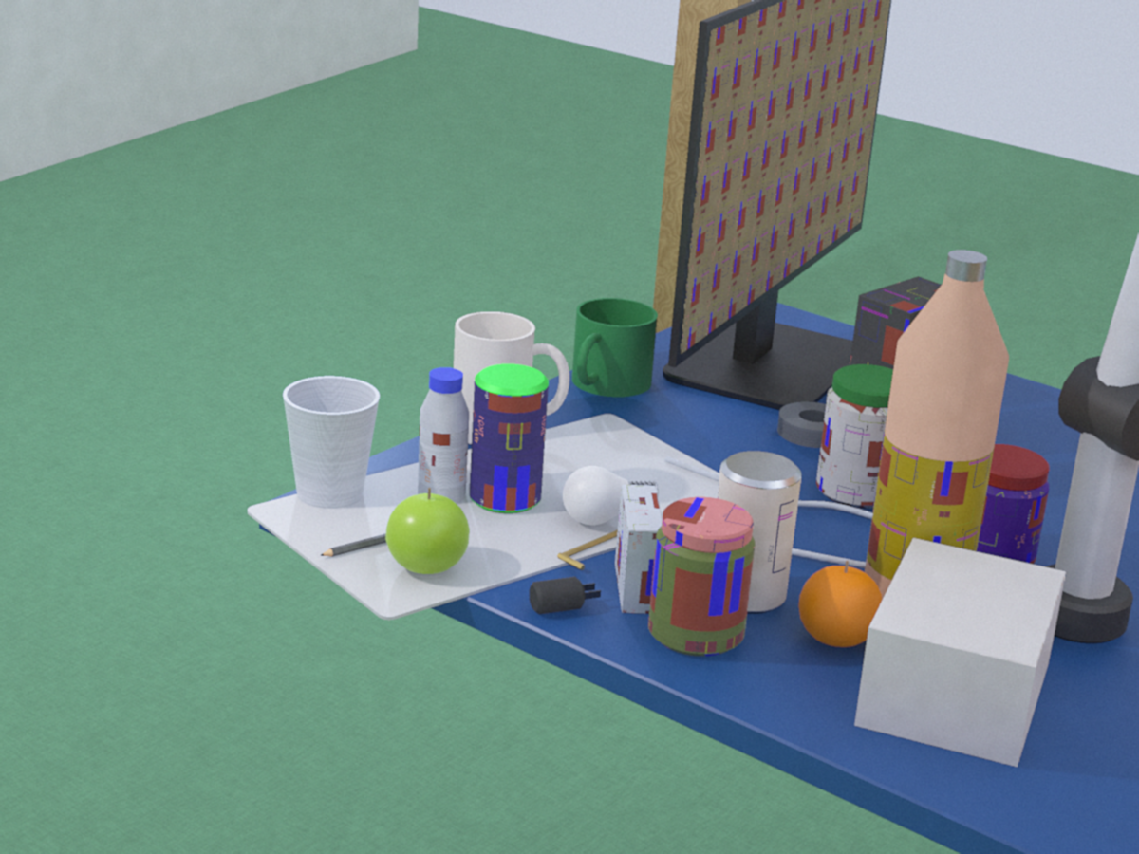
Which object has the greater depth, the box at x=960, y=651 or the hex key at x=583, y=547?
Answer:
The hex key.
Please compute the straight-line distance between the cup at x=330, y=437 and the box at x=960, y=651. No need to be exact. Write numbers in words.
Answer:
Fifty-nine centimetres.
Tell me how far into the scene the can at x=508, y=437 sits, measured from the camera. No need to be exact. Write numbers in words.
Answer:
One hundred sixty-six centimetres.
